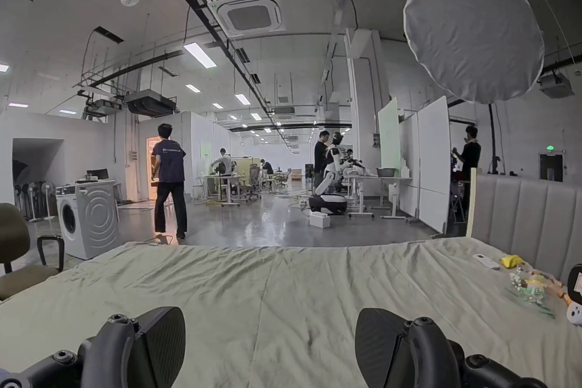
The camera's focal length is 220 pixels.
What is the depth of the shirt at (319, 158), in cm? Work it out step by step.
True span ~ 64.1 cm
Endpoints: (319, 172), (320, 140)
Apparent span = sqrt((320 - 319)**2 + (172 - 140)**2) = 32 px
Distance = focal length * true span / apparent span = 220 * 64.1 / 32 = 440.7 cm
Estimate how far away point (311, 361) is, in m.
0.36
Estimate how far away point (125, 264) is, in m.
0.80
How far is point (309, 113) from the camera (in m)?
7.55
